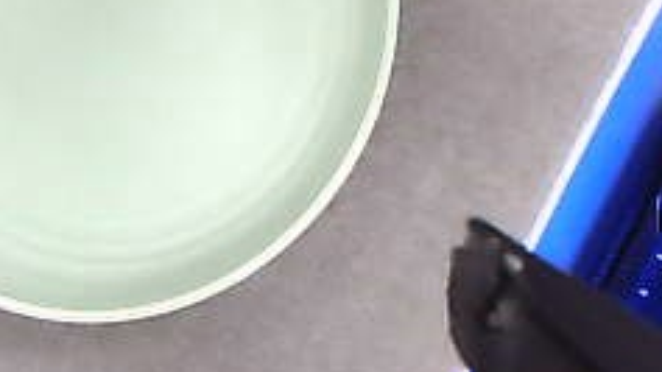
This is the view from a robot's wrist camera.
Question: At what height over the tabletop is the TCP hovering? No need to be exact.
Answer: ~281 millimetres.

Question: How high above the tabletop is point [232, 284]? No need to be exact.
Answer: ~19 millimetres.

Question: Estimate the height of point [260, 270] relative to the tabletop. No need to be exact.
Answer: ~0 millimetres.

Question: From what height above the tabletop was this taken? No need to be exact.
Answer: ~412 millimetres.

